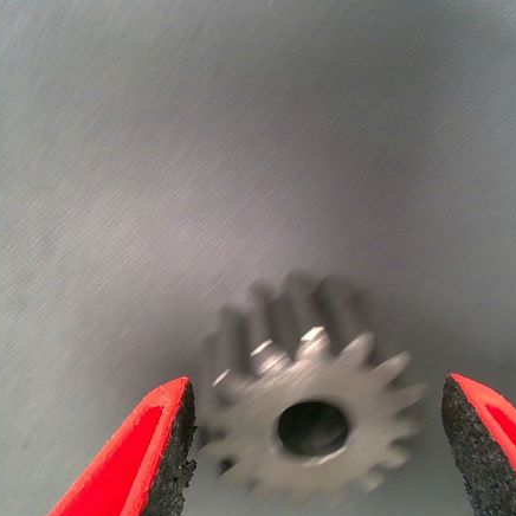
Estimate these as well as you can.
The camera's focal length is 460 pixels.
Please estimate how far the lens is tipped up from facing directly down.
roughly 22 deg
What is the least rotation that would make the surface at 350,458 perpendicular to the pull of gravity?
roughly 3 deg
